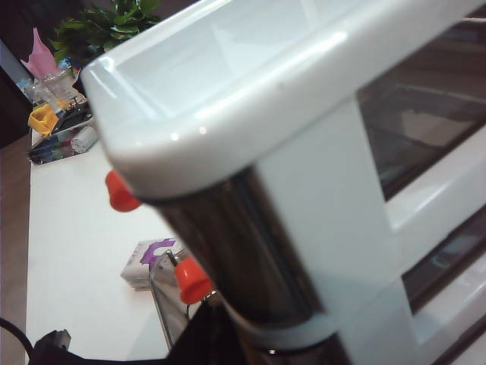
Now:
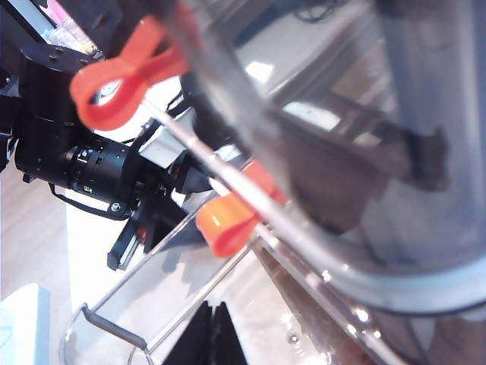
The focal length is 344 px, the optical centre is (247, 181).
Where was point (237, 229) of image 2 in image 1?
moved
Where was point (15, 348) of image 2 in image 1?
out of view
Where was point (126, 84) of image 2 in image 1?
moved
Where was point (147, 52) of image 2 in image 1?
moved
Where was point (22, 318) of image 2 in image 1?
out of view
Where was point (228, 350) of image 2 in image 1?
on the gripper
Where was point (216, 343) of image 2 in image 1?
on the gripper
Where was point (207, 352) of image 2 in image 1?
on the gripper
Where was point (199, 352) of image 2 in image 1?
on the gripper
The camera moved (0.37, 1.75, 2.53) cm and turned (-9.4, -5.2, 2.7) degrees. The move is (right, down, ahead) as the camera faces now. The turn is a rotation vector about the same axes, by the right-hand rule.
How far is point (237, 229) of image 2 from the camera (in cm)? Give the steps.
Match in image 1: it moved, so can't triangulate
Depth ~ 9.7 cm
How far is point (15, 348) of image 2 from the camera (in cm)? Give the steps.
Match in image 1: out of view, so can't triangulate
Depth ~ 39.6 cm
